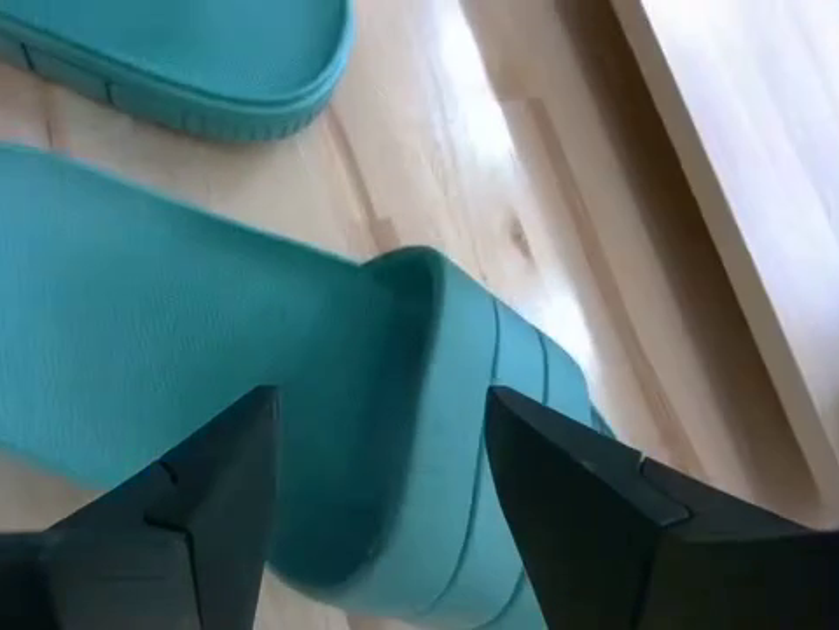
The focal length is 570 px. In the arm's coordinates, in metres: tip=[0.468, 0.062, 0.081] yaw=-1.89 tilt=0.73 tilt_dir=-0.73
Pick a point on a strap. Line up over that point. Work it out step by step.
Strap: at (434, 350)
Going straight down, the gripper lands at: (319, 428)
Offset right in the picture ≈ 0.022 m
Offset up in the picture ≈ 0.018 m
Picture right, in the arm's axes = (cos(yaw), sin(yaw)) = (cos(-1.89), sin(-1.89)) = (-0.314, -0.949)
Picture up, in the arm's axes = (-sin(yaw), cos(yaw)) = (0.949, -0.314)
Move = offset right × picture right + offset up × picture up = 0.022 × (-0.314, -0.949) + 0.018 × (0.949, -0.314) = (0.010, -0.027) m
Goal = tip + move = (0.468, 0.062) + (0.010, -0.027) = (0.478, 0.035) m
Distance to move = √(0.010² + (-0.027)²) = 0.029 m
Lined up to begin with (within 0.02 m)? 0.029 ≥ 0.02, so no
